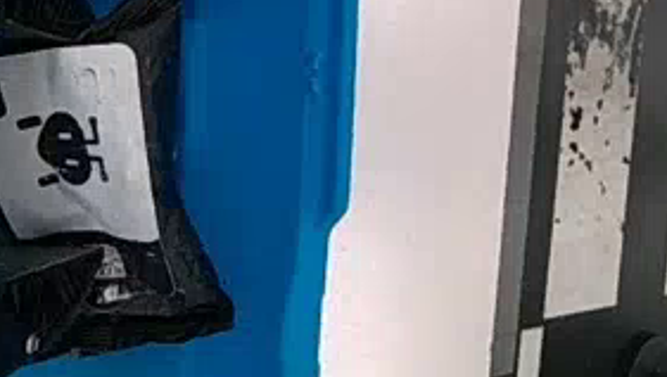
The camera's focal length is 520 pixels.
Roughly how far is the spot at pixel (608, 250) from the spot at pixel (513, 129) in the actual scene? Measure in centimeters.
Roughly 67.1 centimeters in a straight line.

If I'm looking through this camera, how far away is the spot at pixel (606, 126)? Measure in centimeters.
It's roughly 177.8 centimeters from the lens.

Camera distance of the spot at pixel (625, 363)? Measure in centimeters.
About 203.0 centimeters from the camera.

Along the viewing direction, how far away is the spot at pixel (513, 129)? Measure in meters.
Approximately 1.516 meters.

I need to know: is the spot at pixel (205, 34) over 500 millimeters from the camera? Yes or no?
No.

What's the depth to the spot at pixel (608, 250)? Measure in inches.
It's 74.0 inches away.

